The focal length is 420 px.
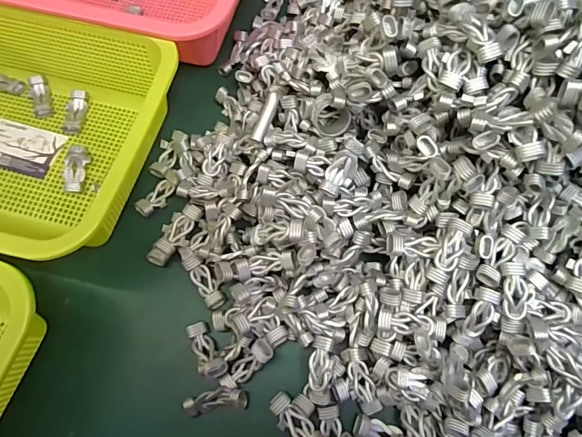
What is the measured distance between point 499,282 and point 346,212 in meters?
0.11

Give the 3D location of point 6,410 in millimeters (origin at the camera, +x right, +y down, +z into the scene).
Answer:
(-193, 131, 310)

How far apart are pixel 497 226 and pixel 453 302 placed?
6.1 centimetres

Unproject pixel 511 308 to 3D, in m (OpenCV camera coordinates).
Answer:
(0.144, 0.058, 0.264)

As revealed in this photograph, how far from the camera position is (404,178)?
0.30 meters

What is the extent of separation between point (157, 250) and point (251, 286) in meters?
0.08

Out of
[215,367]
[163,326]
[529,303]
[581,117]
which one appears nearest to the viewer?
[581,117]

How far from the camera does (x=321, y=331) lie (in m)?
0.30

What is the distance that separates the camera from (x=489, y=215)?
27.4 cm

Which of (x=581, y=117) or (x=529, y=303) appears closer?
(x=581, y=117)

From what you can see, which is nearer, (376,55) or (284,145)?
(376,55)

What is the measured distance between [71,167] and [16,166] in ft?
0.18

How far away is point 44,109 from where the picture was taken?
39.3 centimetres

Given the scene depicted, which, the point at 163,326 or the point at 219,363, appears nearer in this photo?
the point at 219,363

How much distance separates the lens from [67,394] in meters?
0.32

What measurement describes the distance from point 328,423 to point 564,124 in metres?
0.24

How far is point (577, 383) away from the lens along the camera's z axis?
24.9 centimetres

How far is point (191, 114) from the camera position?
0.39m

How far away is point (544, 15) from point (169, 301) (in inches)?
12.79

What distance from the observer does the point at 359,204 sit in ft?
0.98

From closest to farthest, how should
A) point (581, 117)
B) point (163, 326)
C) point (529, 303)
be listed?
point (581, 117) < point (529, 303) < point (163, 326)

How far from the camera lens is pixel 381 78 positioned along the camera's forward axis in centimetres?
27.7

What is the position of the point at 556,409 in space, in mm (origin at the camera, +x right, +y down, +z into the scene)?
(167, 119, 257)
